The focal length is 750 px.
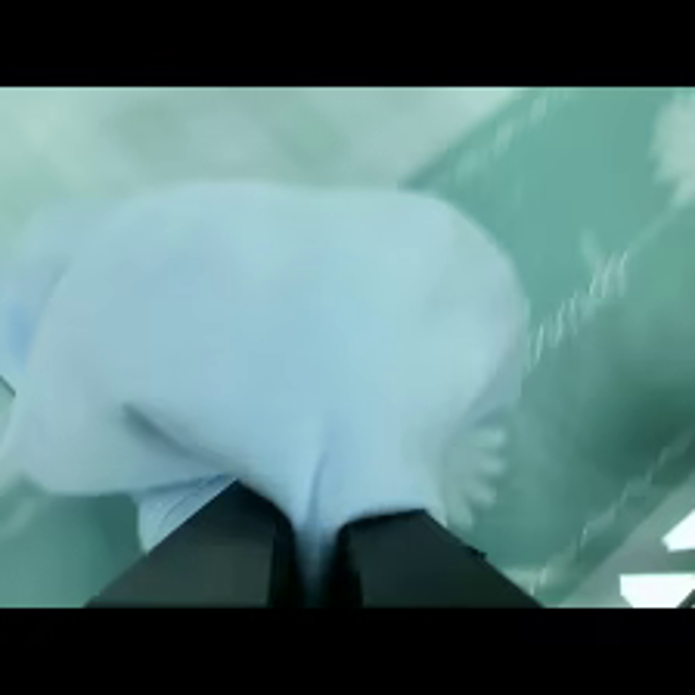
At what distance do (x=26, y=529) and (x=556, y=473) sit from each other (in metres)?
0.31

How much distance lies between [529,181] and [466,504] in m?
0.22

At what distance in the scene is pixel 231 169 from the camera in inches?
18.49

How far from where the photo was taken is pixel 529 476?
0.45 meters

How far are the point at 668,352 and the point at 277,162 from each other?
0.28 metres

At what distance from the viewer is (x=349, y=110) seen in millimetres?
491

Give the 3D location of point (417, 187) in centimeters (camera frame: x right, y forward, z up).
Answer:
(6.1, 48.4, 11.2)

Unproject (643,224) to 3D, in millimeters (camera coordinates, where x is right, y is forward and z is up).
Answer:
(213, 497, 90)

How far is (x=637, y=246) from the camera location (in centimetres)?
49.2

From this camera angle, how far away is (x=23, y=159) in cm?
45.4

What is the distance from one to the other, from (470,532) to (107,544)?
20.7cm

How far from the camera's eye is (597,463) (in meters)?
0.46

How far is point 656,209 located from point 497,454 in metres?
0.20

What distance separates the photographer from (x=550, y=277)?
47.9cm

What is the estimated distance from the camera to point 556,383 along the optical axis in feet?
1.52

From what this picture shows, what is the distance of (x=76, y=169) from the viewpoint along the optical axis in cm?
45.7

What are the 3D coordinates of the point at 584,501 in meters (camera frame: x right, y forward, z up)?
(0.157, 0.449, -0.085)

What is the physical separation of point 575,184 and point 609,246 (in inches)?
1.88
